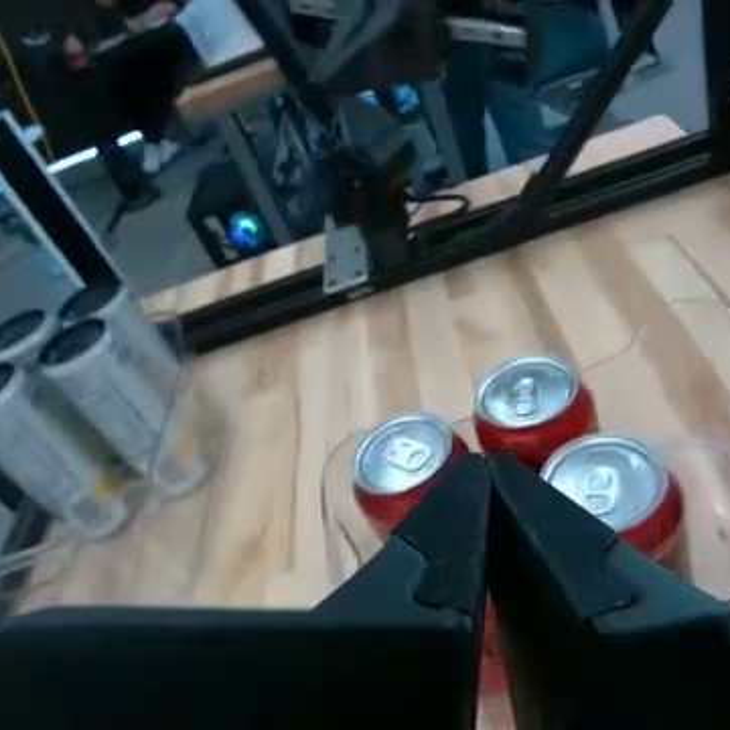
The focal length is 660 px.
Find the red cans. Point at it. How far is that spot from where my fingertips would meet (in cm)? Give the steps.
Where the fingertips would meet: pixel (487, 485), depth ≈ 11.0 cm
Red cans: pixel (526, 402), depth ≈ 33.7 cm
Ahead = object depth - fingertip depth = 33.7 - 11.0 = 22.7 cm
Right of the fingertips ≈ 4.1 cm
Down from the fingertips ≈ -0.3 cm
Distance = √(ahead² + right² + down²) = √(22.7² + 4.1² + (-0.3)²) = 23.1 cm
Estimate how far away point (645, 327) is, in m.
0.540
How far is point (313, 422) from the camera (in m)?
0.582
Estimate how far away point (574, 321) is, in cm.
57.2
